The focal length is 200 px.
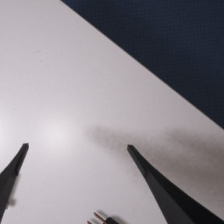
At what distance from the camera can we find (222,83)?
1029mm

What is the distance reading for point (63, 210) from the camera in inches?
8.95

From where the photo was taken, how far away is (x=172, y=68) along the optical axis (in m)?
0.985

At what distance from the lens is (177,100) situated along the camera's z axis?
264 mm

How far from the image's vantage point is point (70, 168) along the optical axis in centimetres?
23.2

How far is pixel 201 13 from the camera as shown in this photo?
3.369 ft

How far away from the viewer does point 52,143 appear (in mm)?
229

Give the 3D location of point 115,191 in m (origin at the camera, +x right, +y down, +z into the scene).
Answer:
(0.003, 0.097, 0.242)

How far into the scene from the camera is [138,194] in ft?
0.813

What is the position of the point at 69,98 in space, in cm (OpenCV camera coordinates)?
(-5.3, -1.6, 23.6)

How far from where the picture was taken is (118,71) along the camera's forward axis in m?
0.250

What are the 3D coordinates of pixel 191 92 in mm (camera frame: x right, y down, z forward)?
(343, -84, 998)
